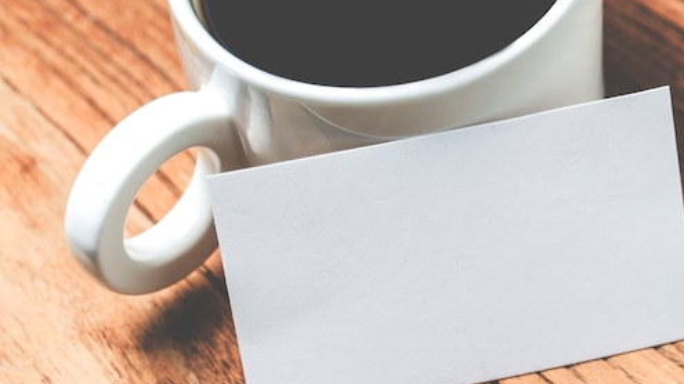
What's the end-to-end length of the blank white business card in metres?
Approximately 0.088 metres.
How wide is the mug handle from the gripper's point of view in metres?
0.027 metres wide.
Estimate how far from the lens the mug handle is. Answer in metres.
I'd say 0.314 metres.
